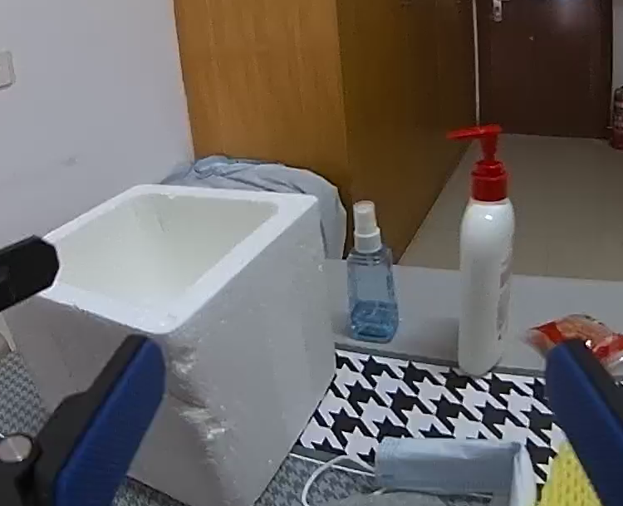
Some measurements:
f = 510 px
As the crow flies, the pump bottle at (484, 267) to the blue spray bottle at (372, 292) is 119 mm.
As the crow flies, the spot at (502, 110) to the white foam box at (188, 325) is 3816 mm.
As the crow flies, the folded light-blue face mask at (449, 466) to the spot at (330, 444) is 104 mm.
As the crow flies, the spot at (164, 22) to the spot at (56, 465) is 1681 mm.
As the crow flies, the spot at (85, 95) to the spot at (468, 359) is 1280 mm.
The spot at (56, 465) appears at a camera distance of 72 mm.
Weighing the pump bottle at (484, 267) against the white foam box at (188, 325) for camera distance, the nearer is the white foam box.
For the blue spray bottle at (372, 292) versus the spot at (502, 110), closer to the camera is the blue spray bottle at (372, 292).
